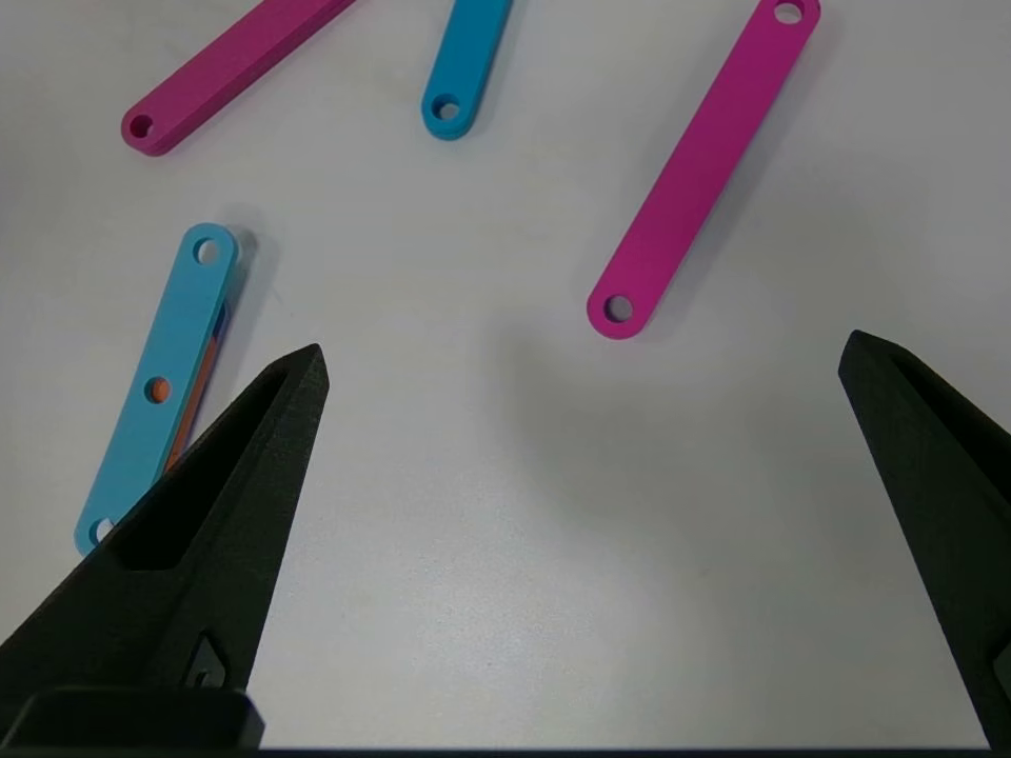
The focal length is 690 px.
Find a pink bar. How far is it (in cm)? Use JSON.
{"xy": [744, 91], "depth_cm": 21.8}
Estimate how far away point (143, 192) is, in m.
0.251
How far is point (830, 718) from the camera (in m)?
0.204
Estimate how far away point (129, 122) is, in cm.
24.5
